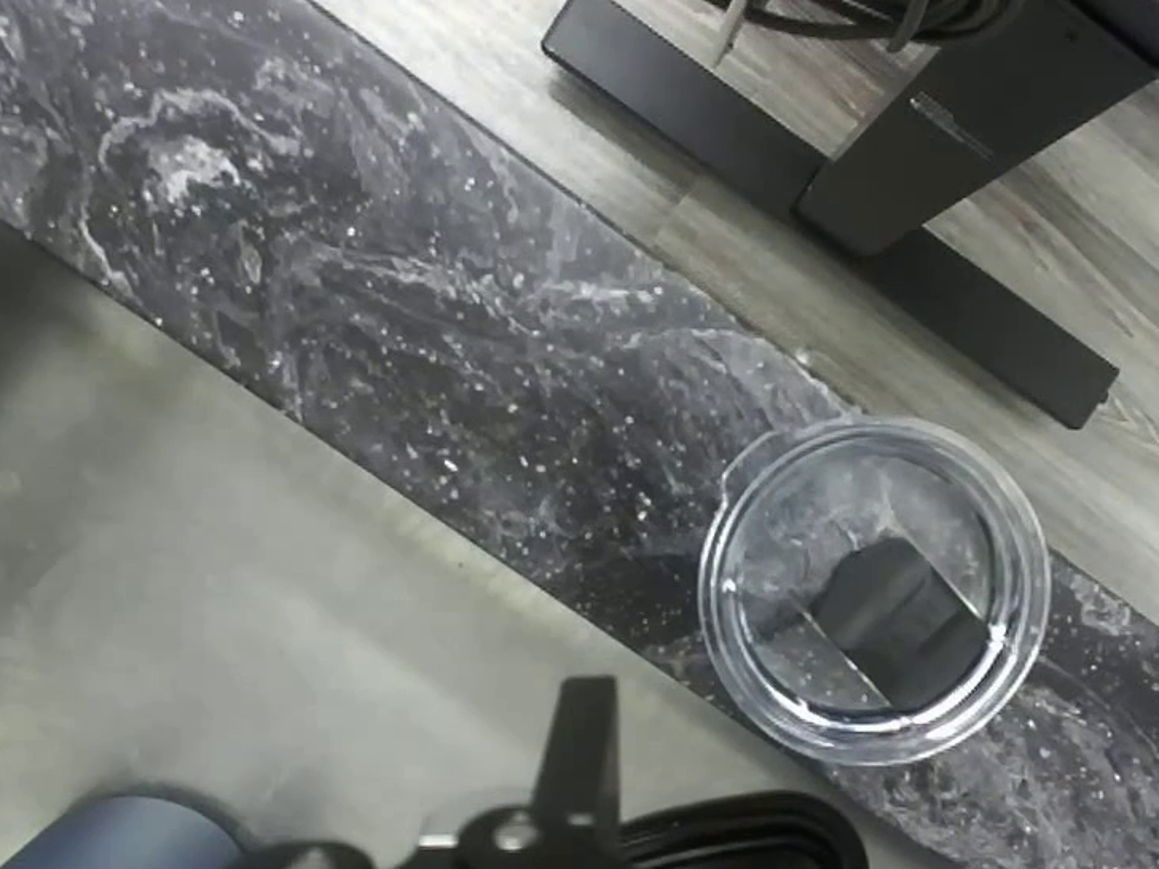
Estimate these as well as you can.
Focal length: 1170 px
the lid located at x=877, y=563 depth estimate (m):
0.295
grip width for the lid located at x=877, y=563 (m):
0.087
